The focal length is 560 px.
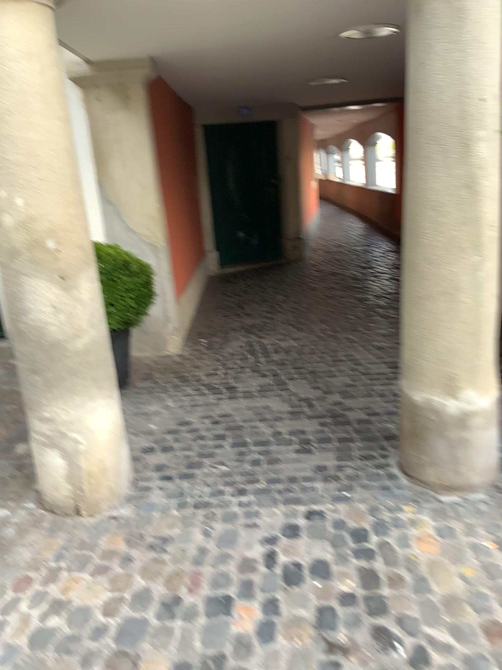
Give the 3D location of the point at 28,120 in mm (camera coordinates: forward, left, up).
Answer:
(2074, 830, 790)

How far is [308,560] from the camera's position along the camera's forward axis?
6.94 feet

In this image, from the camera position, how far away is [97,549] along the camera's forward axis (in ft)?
7.43

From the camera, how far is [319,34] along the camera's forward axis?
3.52 m

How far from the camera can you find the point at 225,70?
436 cm

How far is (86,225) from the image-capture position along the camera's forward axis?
233 cm

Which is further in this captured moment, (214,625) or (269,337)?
(269,337)

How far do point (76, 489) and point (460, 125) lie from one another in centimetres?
217

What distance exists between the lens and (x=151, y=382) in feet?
12.8

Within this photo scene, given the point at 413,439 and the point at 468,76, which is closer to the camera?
the point at 468,76

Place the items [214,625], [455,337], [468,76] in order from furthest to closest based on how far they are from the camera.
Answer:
1. [455,337]
2. [468,76]
3. [214,625]

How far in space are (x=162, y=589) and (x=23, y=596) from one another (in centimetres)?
51

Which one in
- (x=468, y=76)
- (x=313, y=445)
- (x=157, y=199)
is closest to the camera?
(x=468, y=76)

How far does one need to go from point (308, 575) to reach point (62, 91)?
6.69ft

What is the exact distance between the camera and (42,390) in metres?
2.36

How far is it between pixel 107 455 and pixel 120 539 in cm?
37

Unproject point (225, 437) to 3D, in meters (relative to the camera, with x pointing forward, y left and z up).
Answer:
(3.07, 0.15, -0.57)

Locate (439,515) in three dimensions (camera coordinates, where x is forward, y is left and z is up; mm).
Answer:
(2303, -773, -753)

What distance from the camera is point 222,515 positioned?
2.42m

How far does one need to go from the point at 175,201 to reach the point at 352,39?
6.08 ft

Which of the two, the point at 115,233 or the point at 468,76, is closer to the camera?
the point at 468,76

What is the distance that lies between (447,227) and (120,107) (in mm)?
2755

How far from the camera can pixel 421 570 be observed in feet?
6.63
